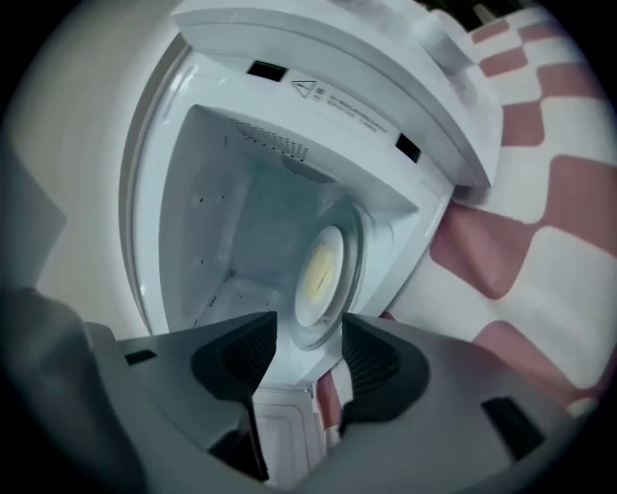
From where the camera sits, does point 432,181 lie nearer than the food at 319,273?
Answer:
Yep
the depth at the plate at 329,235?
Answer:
0.214 m
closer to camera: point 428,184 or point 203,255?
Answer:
Point 428,184
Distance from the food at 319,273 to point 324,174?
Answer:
0.131 m
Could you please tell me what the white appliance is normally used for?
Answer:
Heating food
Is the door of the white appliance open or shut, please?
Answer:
Open
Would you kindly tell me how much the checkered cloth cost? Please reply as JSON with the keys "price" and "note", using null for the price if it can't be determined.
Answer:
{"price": null, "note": "The cost of the checkered cloth can't be told from the photo."}
